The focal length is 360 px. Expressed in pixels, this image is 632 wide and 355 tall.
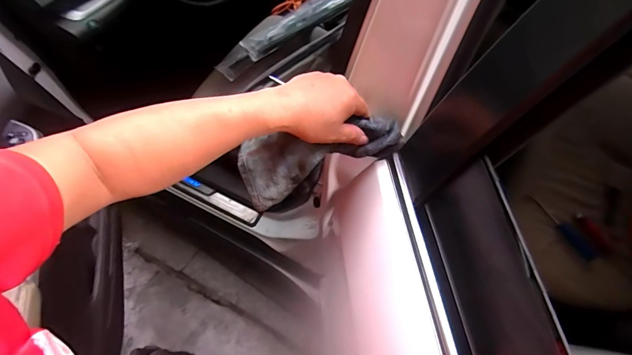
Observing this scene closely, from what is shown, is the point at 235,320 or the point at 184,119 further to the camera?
the point at 235,320

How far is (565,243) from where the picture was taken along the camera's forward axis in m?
0.857

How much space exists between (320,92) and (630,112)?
3.677 feet

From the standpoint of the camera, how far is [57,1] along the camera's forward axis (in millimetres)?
907

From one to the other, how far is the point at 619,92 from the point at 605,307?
25.31 inches

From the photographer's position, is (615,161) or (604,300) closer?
(604,300)

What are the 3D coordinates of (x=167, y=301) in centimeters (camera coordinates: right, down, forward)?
(-61.3, 51.2, 149.4)

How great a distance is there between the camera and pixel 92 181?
364 mm

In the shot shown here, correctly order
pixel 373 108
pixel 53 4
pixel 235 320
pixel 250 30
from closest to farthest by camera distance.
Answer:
pixel 373 108
pixel 53 4
pixel 250 30
pixel 235 320

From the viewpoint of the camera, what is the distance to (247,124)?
0.402 metres

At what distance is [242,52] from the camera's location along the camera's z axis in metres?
1.171

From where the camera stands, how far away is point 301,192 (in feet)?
2.172

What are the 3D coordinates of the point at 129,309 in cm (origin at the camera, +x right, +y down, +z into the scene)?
(-75.2, 53.3, 145.9)

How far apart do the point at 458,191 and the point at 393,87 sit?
0.584 feet

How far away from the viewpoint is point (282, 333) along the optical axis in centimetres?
143.1

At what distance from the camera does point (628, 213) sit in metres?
0.924

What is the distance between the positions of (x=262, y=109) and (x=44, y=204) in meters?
0.215

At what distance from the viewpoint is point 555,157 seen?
93.2 centimetres

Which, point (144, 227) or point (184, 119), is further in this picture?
point (144, 227)

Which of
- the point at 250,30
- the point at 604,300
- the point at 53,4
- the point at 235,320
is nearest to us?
the point at 604,300

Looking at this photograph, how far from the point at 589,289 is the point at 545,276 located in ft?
0.347

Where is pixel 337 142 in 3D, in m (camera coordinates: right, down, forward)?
(0.027, -0.044, 0.451)

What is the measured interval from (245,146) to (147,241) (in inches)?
51.52
